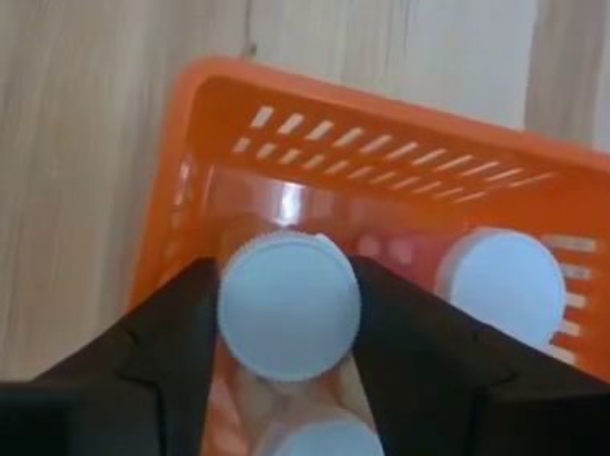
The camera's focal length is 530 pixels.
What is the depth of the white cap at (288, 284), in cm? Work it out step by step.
Actual span ≈ 2.7 cm
Opposite edges: (288, 232), (288, 381)
Span in pixels = 381 − 232 = 149 px
Distance from the camera = focal length × actual span / span in pixels = 530 × 2.7 / 149 = 9.6 cm
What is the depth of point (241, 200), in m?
0.16
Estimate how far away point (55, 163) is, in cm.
15.5
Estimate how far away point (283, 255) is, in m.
0.10
